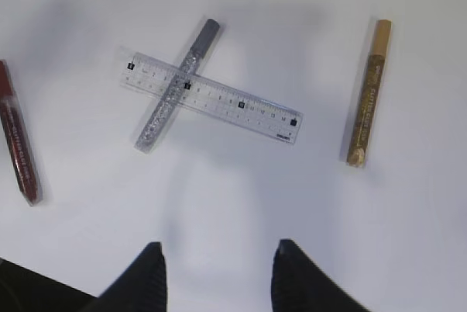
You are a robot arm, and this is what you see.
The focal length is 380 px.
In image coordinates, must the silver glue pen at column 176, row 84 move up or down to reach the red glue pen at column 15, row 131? down
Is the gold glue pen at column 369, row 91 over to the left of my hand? no
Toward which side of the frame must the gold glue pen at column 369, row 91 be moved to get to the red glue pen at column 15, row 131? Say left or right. left
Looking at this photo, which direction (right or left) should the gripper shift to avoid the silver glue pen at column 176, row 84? right
